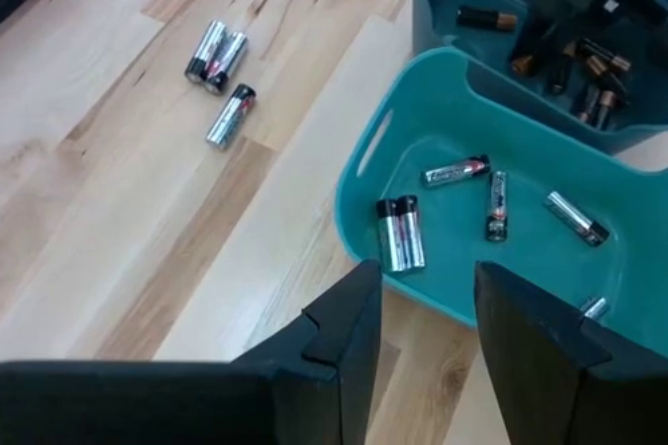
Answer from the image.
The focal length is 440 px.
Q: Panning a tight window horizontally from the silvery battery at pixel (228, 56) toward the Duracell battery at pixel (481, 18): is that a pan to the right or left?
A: right
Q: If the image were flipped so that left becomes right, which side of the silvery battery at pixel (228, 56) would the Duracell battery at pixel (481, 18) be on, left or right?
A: left
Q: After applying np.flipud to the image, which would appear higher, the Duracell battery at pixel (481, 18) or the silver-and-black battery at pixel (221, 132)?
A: the silver-and-black battery
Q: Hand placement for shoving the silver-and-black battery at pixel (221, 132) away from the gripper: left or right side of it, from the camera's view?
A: right
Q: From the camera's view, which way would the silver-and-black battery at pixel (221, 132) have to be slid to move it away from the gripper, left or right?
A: left
